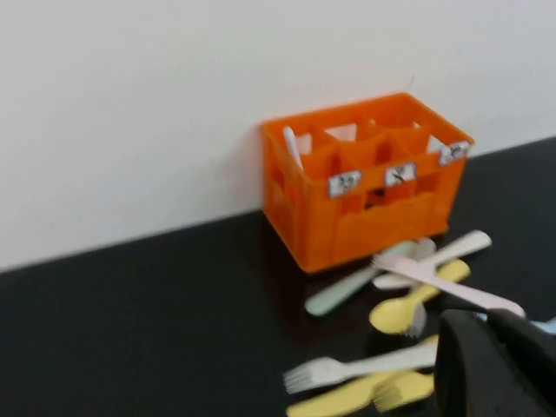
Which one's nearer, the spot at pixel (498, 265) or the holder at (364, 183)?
holder at (364, 183)

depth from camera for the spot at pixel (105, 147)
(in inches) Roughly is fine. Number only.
21

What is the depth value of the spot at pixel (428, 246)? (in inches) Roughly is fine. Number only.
24

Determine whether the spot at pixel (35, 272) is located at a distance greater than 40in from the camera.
nope

